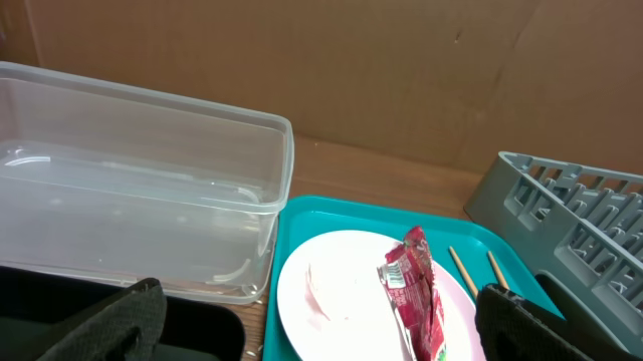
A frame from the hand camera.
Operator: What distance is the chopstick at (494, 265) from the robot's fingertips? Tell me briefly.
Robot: 37.4 cm from the fingertips.
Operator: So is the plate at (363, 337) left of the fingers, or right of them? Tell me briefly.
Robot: The answer is right.
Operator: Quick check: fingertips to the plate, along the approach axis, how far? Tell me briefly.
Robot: 11.5 cm.
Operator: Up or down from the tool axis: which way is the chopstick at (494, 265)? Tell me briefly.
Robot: Shift down.
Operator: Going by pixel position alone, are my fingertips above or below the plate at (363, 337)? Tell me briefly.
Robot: In the image, the fingertips are above the plate at (363, 337).
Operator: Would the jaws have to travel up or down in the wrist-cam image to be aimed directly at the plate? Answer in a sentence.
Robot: It has to go down to point at the plate.
